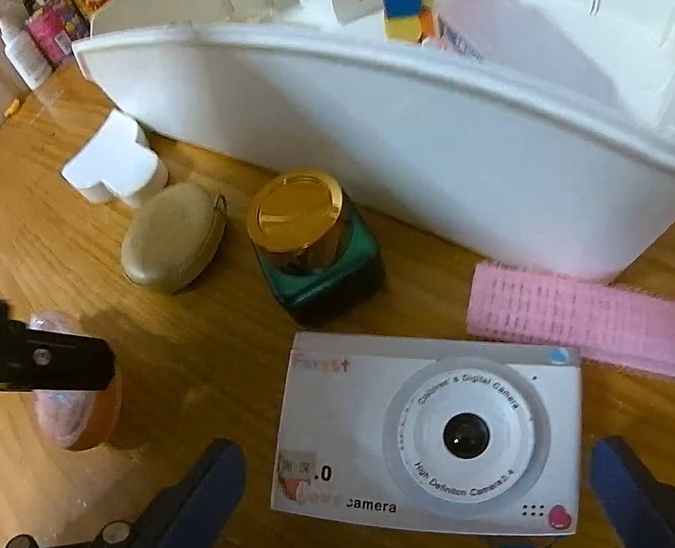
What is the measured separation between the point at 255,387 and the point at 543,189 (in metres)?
0.12

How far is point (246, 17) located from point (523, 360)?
12.39 inches

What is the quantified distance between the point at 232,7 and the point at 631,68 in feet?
0.92

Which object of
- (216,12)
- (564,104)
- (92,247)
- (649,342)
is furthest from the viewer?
(216,12)

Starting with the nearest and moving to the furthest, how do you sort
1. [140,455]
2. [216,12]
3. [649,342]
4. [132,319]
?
[649,342] → [140,455] → [132,319] → [216,12]

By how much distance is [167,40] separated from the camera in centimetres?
12.4

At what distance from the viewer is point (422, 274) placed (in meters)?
0.15

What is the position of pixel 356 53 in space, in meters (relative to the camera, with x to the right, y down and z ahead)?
(0.002, -0.051, 0.086)

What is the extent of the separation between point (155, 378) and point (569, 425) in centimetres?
15.4

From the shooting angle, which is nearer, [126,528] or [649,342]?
[126,528]

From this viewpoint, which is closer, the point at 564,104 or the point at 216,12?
the point at 564,104

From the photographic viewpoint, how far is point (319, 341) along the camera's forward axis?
0.12 meters

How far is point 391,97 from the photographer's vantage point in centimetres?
9.5

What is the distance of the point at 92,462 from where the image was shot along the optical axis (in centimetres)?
14.8

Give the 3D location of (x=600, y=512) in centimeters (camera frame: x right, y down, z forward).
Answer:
(8.0, 7.5, 9.5)

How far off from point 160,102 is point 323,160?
0.341ft

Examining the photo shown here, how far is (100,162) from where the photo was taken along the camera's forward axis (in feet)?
0.69

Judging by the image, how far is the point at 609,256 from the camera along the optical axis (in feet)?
0.32

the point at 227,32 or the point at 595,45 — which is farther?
the point at 595,45

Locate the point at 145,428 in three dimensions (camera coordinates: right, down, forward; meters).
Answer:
(-0.082, 0.059, 0.149)

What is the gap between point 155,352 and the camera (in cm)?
16.3

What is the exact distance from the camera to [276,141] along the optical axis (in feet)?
0.51

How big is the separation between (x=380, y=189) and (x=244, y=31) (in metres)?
0.07
